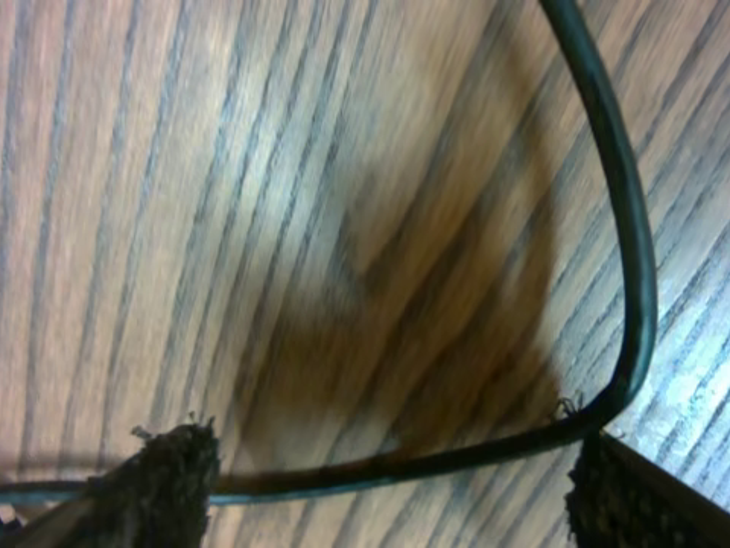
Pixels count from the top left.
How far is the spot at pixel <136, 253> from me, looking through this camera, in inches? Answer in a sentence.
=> The camera is separated from the spot at pixel <136, 253> by 4.3 in.
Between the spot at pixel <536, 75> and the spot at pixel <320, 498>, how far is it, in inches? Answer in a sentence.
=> Between the spot at pixel <320, 498> and the spot at pixel <536, 75>, the distance is 4.1 in.
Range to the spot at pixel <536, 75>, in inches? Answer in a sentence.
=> Measured from the camera, the spot at pixel <536, 75> is 3.4 in away.
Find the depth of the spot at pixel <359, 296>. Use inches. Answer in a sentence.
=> In camera coordinates, the spot at pixel <359, 296> has a depth of 4.0 in.
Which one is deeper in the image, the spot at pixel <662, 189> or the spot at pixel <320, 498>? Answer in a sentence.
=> For the spot at pixel <320, 498> versus the spot at pixel <662, 189>, the deeper object is the spot at pixel <320, 498>.
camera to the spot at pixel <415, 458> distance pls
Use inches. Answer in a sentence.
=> Measured from the camera, the spot at pixel <415, 458> is 4.3 in away.
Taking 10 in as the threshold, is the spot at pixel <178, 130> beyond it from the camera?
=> No
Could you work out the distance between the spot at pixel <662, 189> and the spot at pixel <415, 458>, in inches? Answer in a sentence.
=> A string stretched from the spot at pixel <662, 189> to the spot at pixel <415, 458> would measure 3.0 in.
